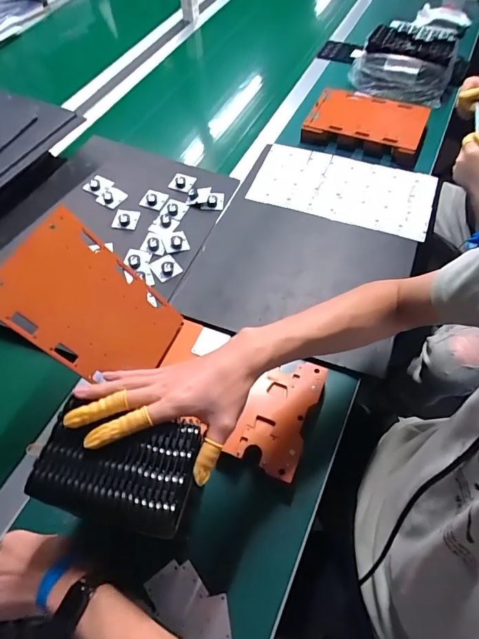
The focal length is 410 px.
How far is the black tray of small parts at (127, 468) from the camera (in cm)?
38.9
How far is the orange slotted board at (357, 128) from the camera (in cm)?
92.4
